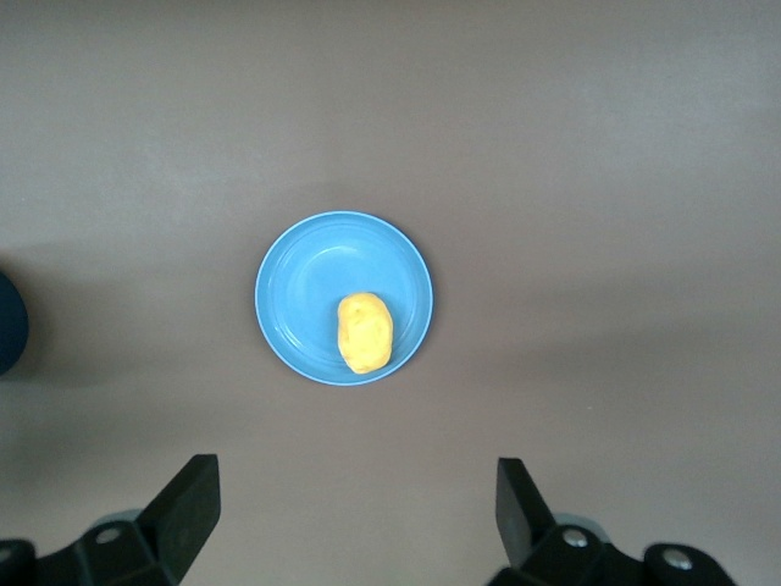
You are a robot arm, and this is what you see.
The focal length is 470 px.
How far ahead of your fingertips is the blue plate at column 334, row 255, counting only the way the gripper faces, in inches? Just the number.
15.2
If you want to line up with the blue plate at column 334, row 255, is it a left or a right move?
left
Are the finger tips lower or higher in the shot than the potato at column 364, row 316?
lower
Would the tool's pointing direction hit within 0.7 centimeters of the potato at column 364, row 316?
no
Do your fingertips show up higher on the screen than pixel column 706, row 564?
yes
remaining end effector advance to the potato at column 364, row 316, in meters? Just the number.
0.349
